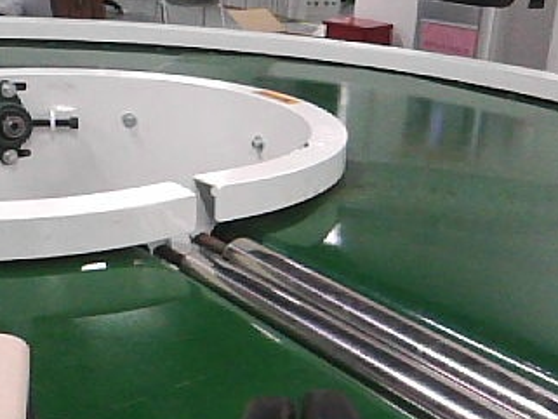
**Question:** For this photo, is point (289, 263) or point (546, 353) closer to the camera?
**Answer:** point (546, 353)

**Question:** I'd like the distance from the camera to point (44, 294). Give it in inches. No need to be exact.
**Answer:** 23 inches

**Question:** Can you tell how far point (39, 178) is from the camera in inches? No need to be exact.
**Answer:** 46 inches

